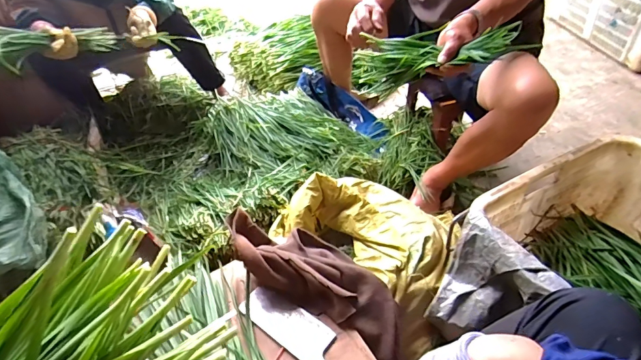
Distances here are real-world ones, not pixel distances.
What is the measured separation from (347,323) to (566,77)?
1.75 meters

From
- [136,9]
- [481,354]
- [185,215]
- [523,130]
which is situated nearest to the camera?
[481,354]

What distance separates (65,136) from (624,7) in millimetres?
2375

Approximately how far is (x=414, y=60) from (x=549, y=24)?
183.2cm

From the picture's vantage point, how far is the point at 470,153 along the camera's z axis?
99.6cm

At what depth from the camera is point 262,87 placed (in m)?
1.71

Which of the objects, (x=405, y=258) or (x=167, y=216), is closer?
(x=405, y=258)

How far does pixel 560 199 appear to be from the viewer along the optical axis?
2.921ft

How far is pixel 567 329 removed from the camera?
48.6 centimetres

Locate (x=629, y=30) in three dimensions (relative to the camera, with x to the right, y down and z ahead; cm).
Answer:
(140.8, -68.0, 179.5)

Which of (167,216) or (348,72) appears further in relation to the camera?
(348,72)

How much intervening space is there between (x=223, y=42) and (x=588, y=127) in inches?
66.88

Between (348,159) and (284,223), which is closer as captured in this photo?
(284,223)

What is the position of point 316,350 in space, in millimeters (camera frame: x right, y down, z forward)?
(-8, 285, 641)

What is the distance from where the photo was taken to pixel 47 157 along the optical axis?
1149 mm

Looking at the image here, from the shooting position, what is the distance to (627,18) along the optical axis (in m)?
1.80

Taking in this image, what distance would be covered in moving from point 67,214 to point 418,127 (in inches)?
42.08

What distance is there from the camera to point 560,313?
48.8cm

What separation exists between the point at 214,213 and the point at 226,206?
37 millimetres

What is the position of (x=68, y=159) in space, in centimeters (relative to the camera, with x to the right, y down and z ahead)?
(-75.4, -6.2, 116.1)

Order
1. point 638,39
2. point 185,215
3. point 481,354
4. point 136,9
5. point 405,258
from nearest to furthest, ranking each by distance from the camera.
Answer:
point 481,354 → point 405,258 → point 185,215 → point 136,9 → point 638,39

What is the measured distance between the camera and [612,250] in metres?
0.83

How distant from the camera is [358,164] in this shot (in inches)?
48.75
